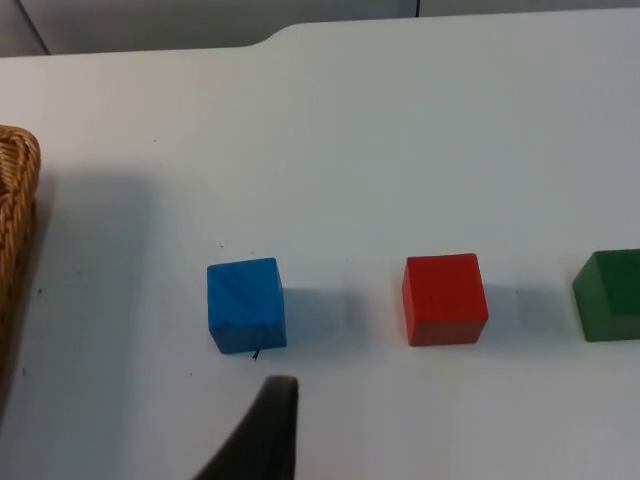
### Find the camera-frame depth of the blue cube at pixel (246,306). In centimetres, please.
40.1 cm.

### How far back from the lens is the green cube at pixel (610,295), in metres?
I'd estimate 0.394 m.

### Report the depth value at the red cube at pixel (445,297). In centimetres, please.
39.7 cm or so.

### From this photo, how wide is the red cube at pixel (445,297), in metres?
It's about 0.055 m across.

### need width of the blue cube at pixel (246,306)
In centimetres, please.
About 4.9 cm.

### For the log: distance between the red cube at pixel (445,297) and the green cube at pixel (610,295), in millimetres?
104 mm or so.

